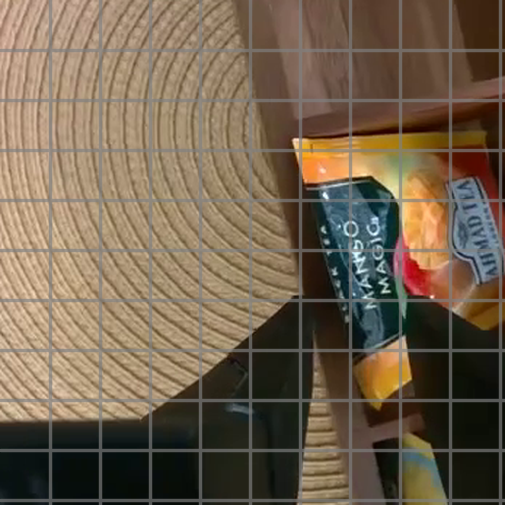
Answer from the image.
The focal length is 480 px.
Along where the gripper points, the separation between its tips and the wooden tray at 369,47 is 7 centimetres.
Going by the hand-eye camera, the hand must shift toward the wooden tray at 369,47 up.
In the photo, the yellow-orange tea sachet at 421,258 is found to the right of the gripper.
